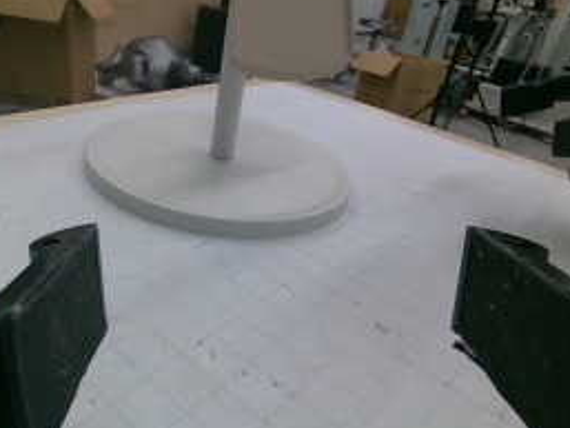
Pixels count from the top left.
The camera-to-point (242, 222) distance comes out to 11.8 inches.
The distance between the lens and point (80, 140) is 15.2 inches.
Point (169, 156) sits 14.4 inches from the camera.
